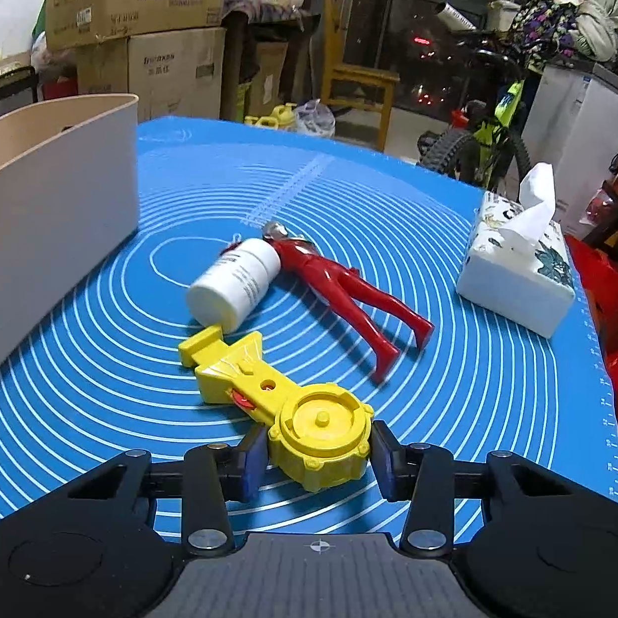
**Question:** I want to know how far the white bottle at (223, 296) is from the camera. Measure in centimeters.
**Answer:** 20.3 centimeters.

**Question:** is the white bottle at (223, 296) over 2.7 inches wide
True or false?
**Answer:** False

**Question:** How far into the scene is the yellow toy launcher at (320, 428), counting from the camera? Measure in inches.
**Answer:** Maybe 5.3 inches.

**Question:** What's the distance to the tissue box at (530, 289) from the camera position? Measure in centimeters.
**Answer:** About 24.8 centimeters.

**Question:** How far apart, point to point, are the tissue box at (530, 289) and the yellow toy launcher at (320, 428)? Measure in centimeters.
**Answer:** roughly 20.9 centimeters

